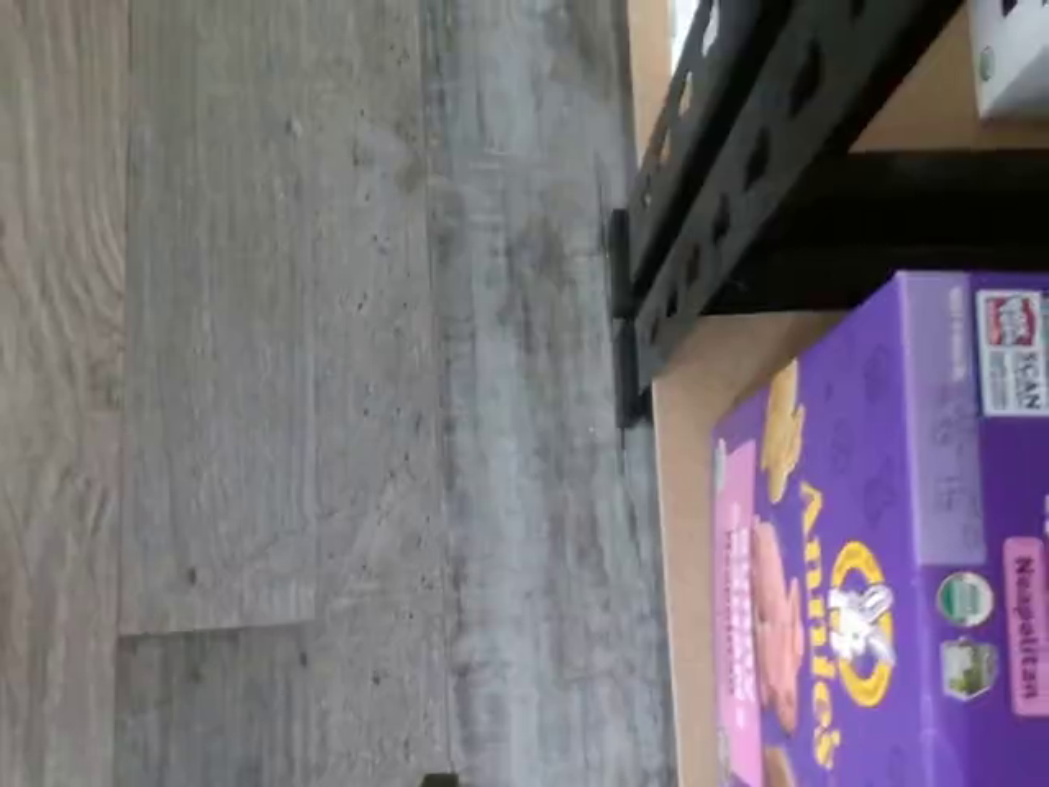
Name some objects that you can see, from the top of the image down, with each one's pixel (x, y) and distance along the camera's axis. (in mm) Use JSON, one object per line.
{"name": "black metal shelf", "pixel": [782, 215], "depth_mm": 235}
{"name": "purple cracker box", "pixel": [882, 505], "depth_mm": 201}

